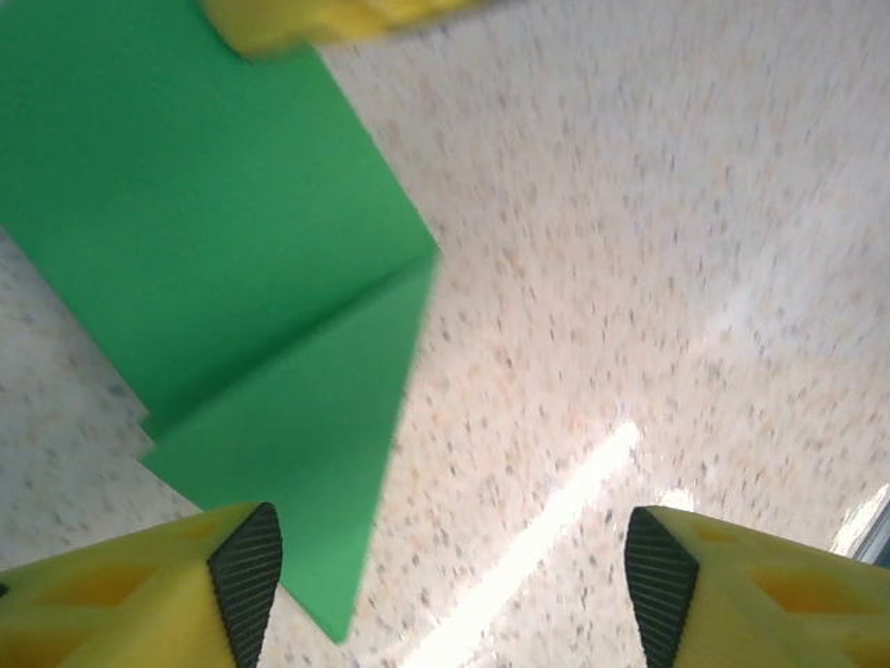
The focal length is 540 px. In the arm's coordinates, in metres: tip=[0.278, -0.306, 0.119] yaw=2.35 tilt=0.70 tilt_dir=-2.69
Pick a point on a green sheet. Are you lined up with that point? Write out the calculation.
Green sheet: pixel (202, 198)
Spot straight below the gripper: (376, 482)
Error right in the image ≈ -0.053 m
Error up in the image ≈ 0.073 m
Image right, in the arm's axes = (cos(yaw), sin(yaw)) = (cos(2.35), sin(2.35)) = (-0.703, 0.711)
Image up, in the arm's axes = (-sin(yaw), cos(yaw)) = (-0.711, -0.703)
Move = error right × image right + error up × image up = -0.053 × (-0.703, 0.711) + 0.073 × (-0.711, -0.703) = (-0.015, -0.089) m
New position = tip + move = (0.278, -0.306) + (-0.015, -0.089) = (0.263, -0.395) m
Length of the move = √((-0.015)² + (-0.089)²) = 0.090 m
Lined up (within 0.02 m)? 0.090 ≥ 0.02, so no
